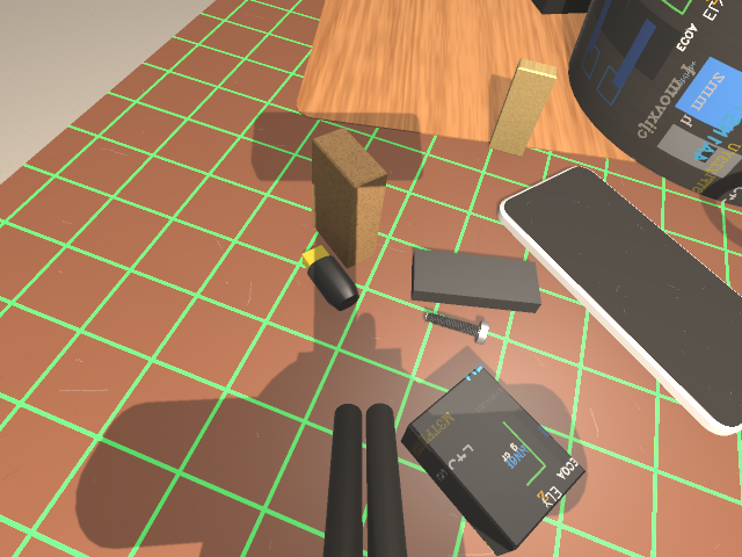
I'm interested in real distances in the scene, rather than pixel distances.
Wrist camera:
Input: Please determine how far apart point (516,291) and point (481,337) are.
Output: Approximately 3 centimeters.
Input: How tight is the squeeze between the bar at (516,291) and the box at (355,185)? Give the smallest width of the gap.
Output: Approximately 2 centimeters.
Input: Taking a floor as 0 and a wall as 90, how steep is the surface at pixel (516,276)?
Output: Approximately 0 degrees.
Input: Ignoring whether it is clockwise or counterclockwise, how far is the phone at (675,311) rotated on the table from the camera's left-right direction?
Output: Approximately 56 degrees.
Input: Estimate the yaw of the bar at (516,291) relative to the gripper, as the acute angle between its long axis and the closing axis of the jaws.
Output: Approximately 5 degrees.
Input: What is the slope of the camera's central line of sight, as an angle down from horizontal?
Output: Approximately 55 degrees.
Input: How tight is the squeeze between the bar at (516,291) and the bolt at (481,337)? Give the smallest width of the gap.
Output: Approximately 1 centimeter.
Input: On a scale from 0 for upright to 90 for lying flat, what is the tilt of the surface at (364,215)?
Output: Approximately 0 degrees.
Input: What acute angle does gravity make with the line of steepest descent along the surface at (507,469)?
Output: Approximately 90 degrees.
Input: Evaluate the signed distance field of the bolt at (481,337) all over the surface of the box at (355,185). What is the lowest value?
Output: Approximately 4 centimeters.
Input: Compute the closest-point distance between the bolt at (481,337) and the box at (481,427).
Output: Approximately 2 centimeters.
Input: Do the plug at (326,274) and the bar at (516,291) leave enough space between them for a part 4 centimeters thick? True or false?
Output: False.
